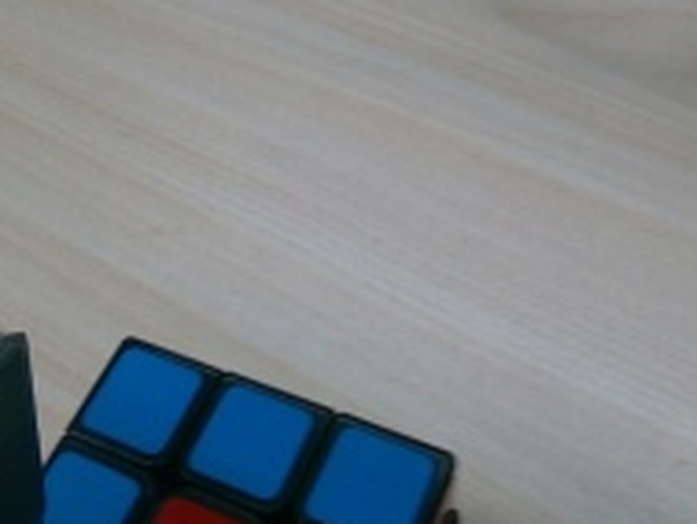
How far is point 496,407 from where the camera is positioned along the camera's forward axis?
6.93 inches

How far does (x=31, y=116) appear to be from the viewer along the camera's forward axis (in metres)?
0.243

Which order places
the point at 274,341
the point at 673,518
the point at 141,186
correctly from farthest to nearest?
the point at 141,186 → the point at 274,341 → the point at 673,518

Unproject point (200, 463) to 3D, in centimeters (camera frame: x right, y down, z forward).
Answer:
(-2.2, 3.0, 11.6)

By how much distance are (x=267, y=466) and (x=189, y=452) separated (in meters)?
0.012

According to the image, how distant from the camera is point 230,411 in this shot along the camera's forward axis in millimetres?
121

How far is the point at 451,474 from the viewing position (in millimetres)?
115

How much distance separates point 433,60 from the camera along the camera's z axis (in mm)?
243

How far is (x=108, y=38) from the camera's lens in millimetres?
261

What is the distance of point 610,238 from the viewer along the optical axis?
0.200m

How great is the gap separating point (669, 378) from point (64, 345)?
142mm

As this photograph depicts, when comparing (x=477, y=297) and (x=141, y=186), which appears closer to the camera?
(x=477, y=297)

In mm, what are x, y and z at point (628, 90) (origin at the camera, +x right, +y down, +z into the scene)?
(79, -48, 228)

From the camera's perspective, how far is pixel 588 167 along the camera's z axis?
0.214 m

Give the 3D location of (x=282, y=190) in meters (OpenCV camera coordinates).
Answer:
(-0.018, -0.019, 0.218)

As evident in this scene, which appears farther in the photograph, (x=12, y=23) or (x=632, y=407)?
(x=12, y=23)

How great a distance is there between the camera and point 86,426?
0.121m

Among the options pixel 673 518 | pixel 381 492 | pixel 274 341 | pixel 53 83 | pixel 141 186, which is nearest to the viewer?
pixel 381 492

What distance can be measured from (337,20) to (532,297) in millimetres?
116

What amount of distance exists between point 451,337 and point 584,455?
0.040 m

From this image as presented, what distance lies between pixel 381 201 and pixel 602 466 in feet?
0.287

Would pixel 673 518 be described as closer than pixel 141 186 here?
Yes

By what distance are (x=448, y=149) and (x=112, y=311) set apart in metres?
0.099
